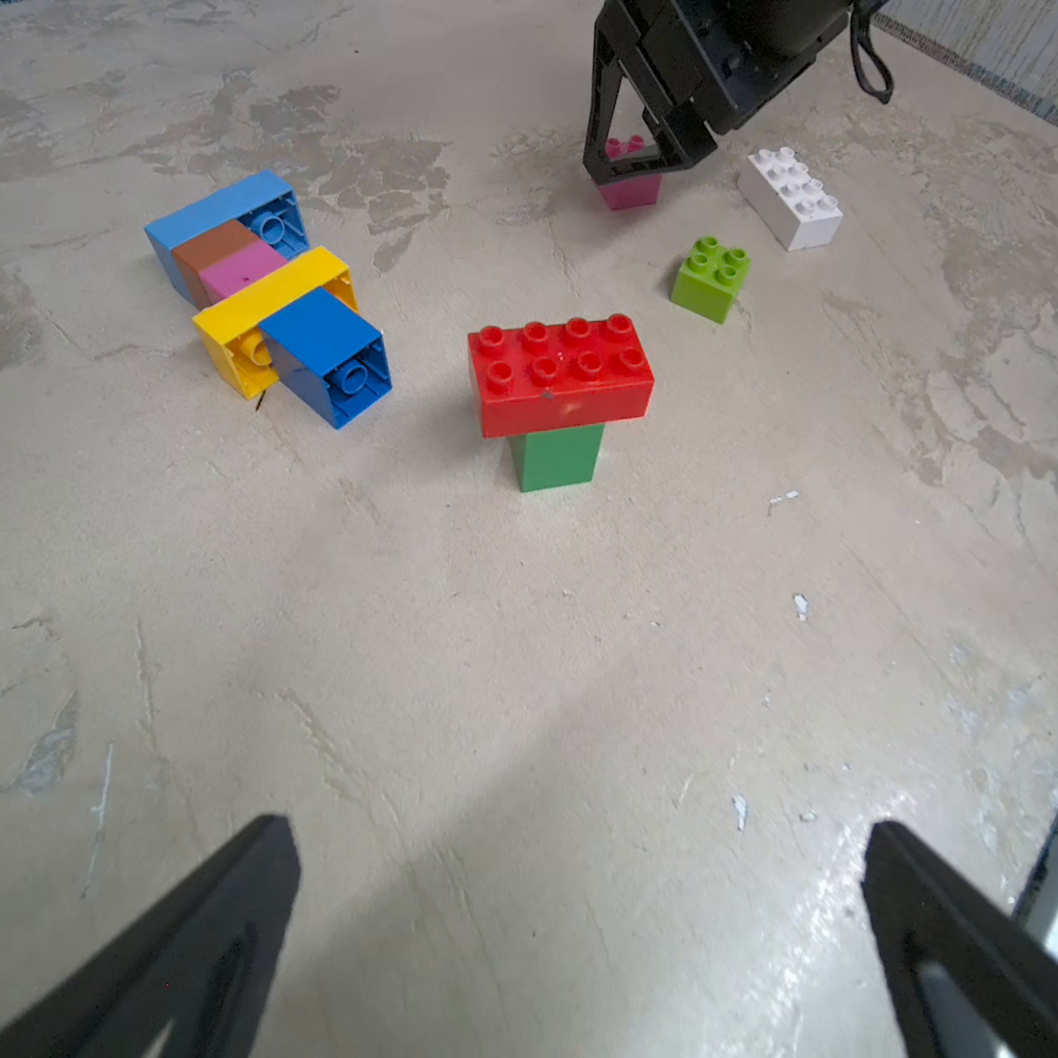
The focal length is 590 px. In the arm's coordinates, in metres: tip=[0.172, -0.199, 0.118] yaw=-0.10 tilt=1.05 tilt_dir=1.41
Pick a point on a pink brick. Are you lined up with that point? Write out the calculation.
Pink brick: at (257, 258)
Going straight down, the gripper lands at: (550, 884)
Error right in the image ≈ -0.131 m
Error up in the image ≈ 0.209 m
Image right, in the arm's axes = (cos(yaw), sin(yaw)) = (cos(-0.10), sin(-0.10)) = (0.995, -0.100)
Image up, in the arm's axes = (-sin(yaw), cos(yaw)) = (0.100, 0.995)
Move = error right × image right + error up × image up = -0.131 × (0.995, -0.100) + 0.209 × (0.100, 0.995) = (-0.109, 0.221) m
Goal = tip + move = (0.172, -0.199) + (-0.109, 0.221) = (0.063, 0.022) m
Length of the move = √((-0.109)² + 0.221²) = 0.246 m
Lined up (within 0.02 m)? 0.246 ≥ 0.02, so no
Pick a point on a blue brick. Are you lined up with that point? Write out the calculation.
Blue brick: at (328, 346)
Going straight down, the gripper lands at: (550, 884)
Error right in the image ≈ -0.093 m
Error up in the image ≈ 0.167 m
Image right, in the arm's axes = (cos(yaw), sin(yaw)) = (cos(-0.10), sin(-0.10)) = (0.995, -0.100)
Image up, in the arm's axes = (-sin(yaw), cos(yaw)) = (0.100, 0.995)
Move = error right × image right + error up × image up = -0.093 × (0.995, -0.100) + 0.167 × (0.100, 0.995) = (-0.076, 0.175) m
Goal = tip + move = (0.172, -0.199) + (-0.076, 0.175) = (0.096, -0.024) m
Length of the move = √((-0.076)² + 0.175²) = 0.191 m
Lined up (within 0.02 m)? 0.191 ≥ 0.02, so no
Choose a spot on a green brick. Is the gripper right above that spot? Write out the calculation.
Green brick: at (711, 273)
Going straight down, the gripper lands at: (550, 884)
Error right in the image ≈ 0.072 m
Error up in the image ≈ 0.249 m
Image right, in the arm's axes = (cos(yaw), sin(yaw)) = (cos(-0.10), sin(-0.10)) = (0.995, -0.100)
Image up, in the arm's axes = (-sin(yaw), cos(yaw)) = (0.100, 0.995)
Move = error right × image right + error up × image up = 0.072 × (0.995, -0.100) + 0.249 × (0.100, 0.995) = (0.097, 0.241) m
Goal = tip + move = (0.172, -0.199) + (0.097, 0.241) = (0.269, 0.042) m
Length of the move = √(0.097² + 0.241²) = 0.260 m
Lined up (within 0.02 m)? 0.260 ≥ 0.02, so no
